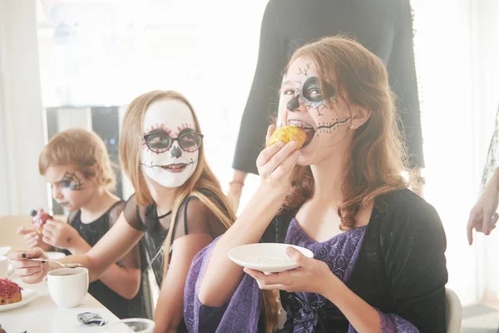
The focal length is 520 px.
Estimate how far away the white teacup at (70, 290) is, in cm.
142.6
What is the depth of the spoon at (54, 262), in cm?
165.6
